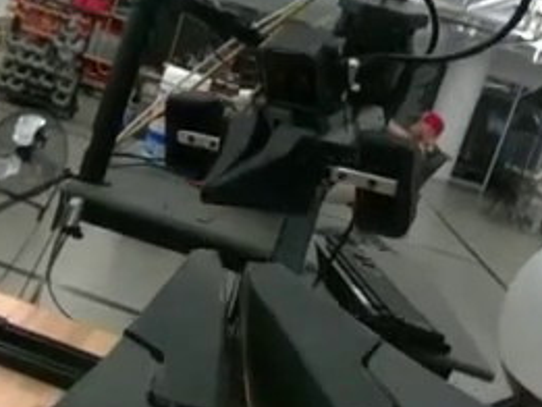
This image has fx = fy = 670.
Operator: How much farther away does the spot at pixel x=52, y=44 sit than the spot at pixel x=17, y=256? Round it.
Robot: 4ft
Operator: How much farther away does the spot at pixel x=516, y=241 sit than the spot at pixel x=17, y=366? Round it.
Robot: 12ft
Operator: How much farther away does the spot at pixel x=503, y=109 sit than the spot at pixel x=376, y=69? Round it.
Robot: 14ft
